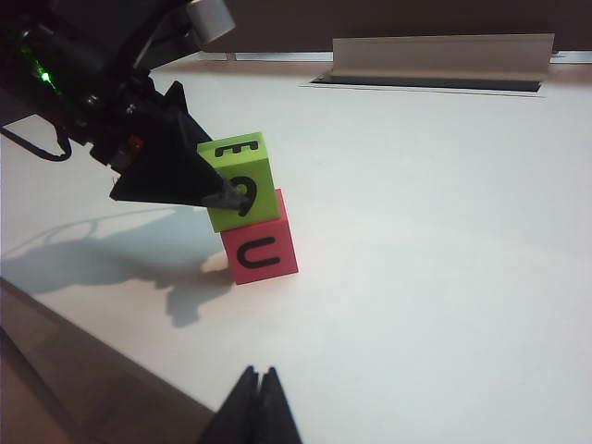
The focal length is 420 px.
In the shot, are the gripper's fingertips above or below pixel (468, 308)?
The gripper's fingertips appear below pixel (468, 308) in the shot.
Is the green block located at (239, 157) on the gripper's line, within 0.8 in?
No.
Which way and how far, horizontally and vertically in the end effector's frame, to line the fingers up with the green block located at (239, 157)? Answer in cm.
The gripper should go 4 cm left and 3 cm down.
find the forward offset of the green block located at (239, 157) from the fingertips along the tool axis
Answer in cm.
Something like 20 cm.
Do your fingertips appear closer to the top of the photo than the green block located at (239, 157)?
No.
